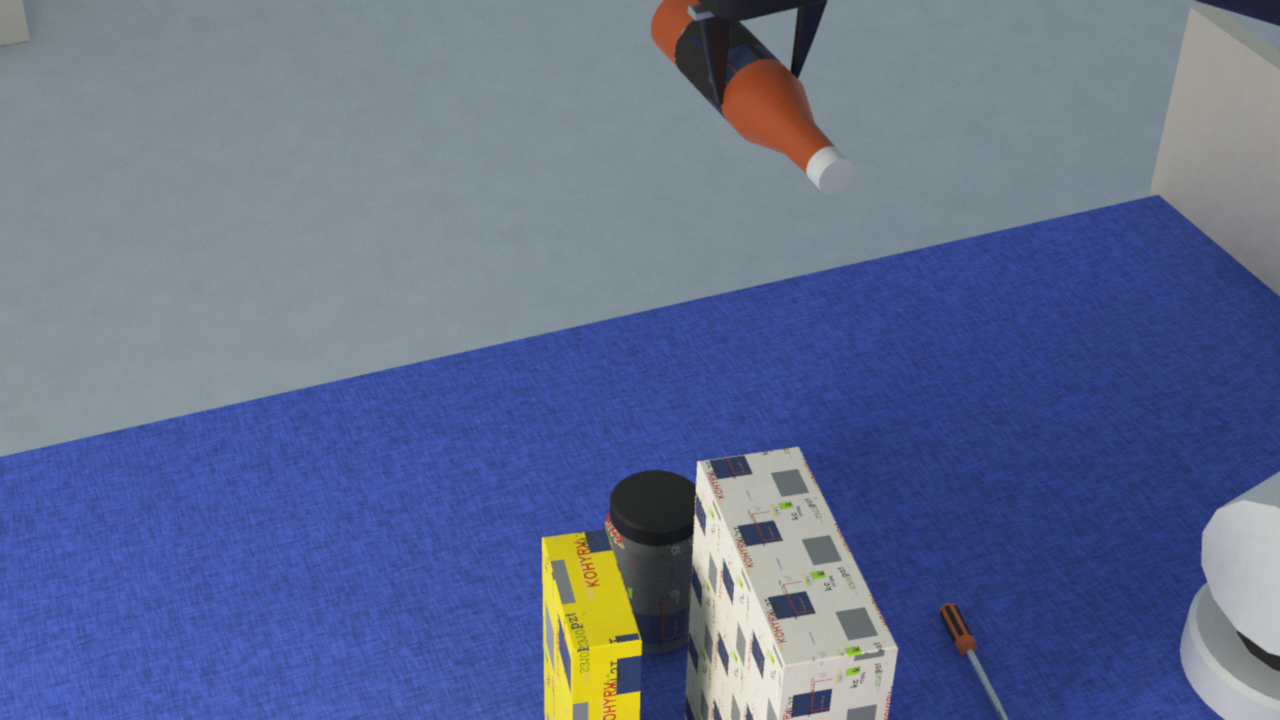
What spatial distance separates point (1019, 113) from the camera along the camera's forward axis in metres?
3.45

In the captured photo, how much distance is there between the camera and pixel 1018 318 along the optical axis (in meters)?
1.46

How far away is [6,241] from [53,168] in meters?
0.23

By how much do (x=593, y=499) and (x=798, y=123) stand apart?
31.4 cm

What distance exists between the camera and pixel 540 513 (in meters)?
1.27

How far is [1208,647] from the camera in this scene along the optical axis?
1.13 meters

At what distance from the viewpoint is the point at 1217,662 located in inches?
44.09

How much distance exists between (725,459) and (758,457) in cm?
1.8

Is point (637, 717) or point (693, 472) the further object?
point (693, 472)

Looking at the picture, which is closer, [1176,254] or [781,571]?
[781,571]

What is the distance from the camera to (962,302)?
1.48 m

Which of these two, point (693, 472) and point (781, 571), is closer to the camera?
point (781, 571)

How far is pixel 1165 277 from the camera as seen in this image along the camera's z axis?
59.58 inches

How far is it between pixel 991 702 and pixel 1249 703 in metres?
0.15

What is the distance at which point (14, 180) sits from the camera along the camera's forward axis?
3188mm

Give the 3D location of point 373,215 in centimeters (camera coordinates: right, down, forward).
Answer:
(-45.2, -24.5, 312.3)

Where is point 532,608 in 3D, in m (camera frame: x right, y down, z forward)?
(-0.070, 0.161, 1.193)
